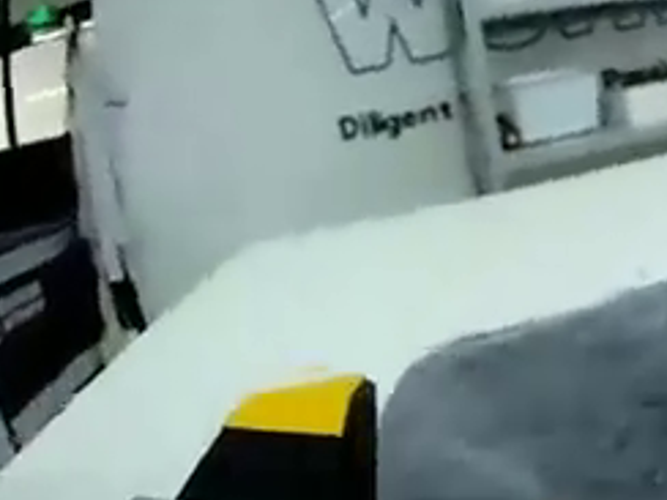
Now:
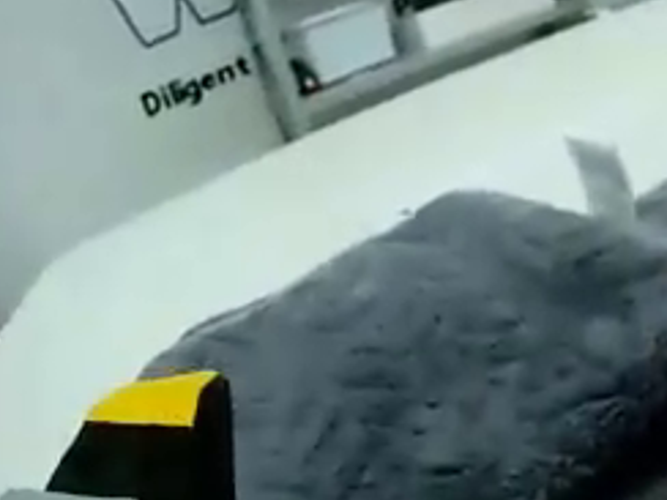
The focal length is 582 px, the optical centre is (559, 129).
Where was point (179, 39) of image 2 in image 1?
[387, 72]
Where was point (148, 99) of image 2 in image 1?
[346, 124]
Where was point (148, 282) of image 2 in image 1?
[358, 290]
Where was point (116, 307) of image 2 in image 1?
[320, 305]
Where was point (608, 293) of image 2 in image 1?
out of view
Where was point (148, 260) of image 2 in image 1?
[356, 270]
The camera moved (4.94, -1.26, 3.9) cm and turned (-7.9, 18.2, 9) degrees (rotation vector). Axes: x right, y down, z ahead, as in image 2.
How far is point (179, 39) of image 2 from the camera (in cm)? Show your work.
In image 1: (387, 72)
Lens distortion: too large to triangulate
Depth ≈ 213.1 cm
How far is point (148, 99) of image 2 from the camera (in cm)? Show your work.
In image 1: (346, 124)
Lens distortion: too large to triangulate
Depth ≈ 205.4 cm
